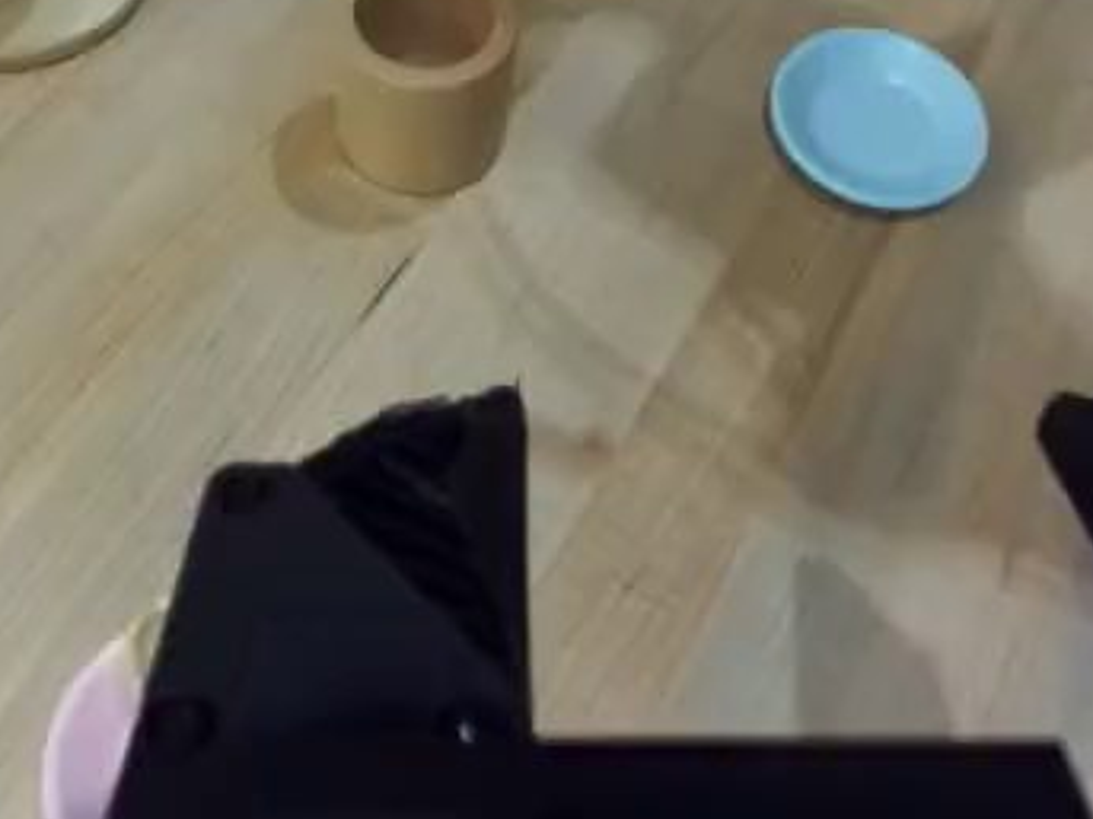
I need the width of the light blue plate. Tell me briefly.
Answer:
A gripper closing on the light blue plate needs an opening of about 3.1 inches.
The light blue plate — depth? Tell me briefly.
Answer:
The light blue plate lies at roughly 16.7 inches from the camera.
